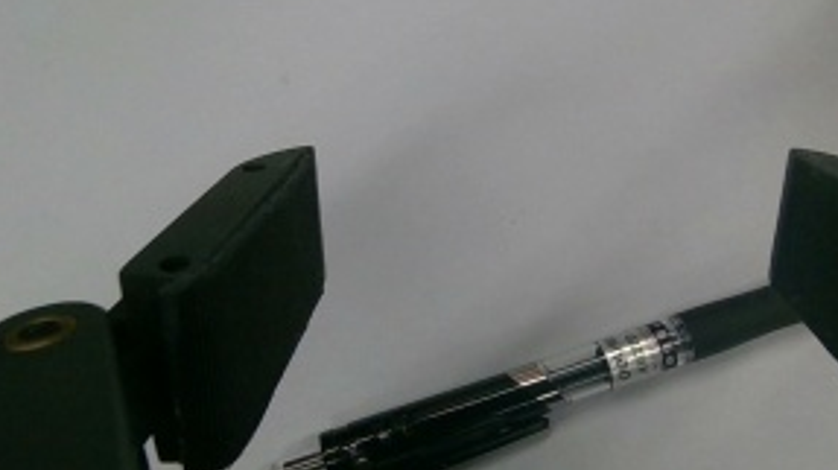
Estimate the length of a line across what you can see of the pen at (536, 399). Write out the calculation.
Real span ~ 1.4 cm
Edges: (525, 367), (546, 428)
Span in pixels = sqrt((546 - 525)**2 + (428 - 367)**2) = 65 px
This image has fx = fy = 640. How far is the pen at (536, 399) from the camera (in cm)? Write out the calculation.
Distance from the camera = focal length * real span / span in pixels = 640 * 1.4 / 65 = 13.8 cm
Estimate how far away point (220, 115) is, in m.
0.178
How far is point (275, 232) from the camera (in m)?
0.085
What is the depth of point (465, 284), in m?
0.161
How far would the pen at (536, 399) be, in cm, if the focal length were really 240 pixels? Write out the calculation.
Distance from the camera = focal length * real span / span in pixels = 240 * 1.4 / 65 = 5.2 cm
